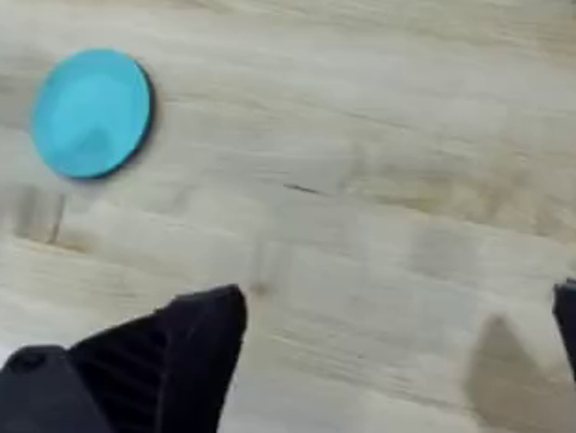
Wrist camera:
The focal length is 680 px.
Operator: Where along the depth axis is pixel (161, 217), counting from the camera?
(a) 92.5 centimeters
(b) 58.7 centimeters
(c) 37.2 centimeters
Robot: b
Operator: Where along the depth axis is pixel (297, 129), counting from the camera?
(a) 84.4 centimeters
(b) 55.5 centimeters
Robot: b
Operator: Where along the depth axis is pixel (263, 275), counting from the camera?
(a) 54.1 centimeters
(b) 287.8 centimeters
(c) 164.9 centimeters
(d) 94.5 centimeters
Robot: a
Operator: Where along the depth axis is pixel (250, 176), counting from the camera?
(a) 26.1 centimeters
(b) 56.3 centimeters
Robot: b
